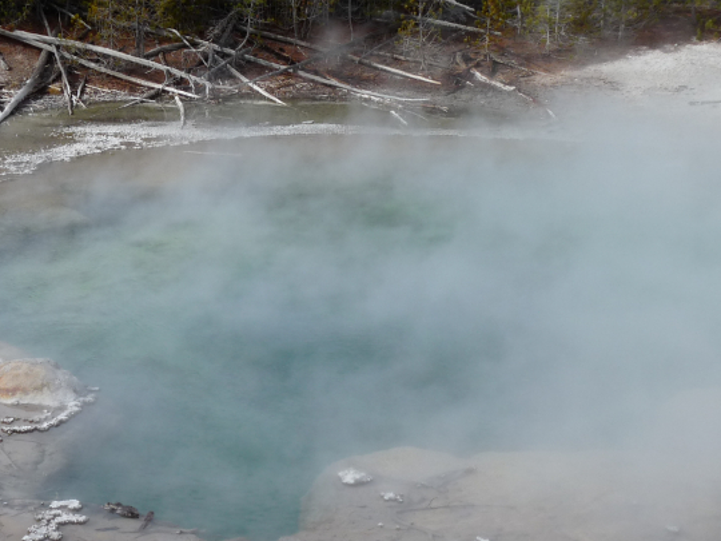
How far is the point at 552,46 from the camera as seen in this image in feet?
79.5

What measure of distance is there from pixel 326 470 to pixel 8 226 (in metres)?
7.05

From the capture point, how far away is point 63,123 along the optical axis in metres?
19.2

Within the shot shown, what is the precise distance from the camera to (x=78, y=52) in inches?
919

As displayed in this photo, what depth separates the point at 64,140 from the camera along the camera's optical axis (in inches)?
694

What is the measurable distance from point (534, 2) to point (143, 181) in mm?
12859

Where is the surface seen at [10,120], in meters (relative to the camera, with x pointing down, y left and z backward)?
(-2.95, 6.90, -19.12)

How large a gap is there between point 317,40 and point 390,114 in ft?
18.9

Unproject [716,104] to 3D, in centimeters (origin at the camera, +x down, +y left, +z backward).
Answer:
(-320, -688, -2004)

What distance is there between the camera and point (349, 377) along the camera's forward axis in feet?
28.8

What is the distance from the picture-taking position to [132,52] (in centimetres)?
2413

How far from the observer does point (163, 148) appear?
684 inches

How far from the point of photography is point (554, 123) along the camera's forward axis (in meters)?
19.8

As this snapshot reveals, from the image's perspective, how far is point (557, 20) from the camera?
941 inches

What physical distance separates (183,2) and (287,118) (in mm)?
6413

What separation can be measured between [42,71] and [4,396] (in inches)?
646

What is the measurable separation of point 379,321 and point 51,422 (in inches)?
147

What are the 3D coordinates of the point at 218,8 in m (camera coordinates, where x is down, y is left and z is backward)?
(-7.17, 3.92, -27.18)
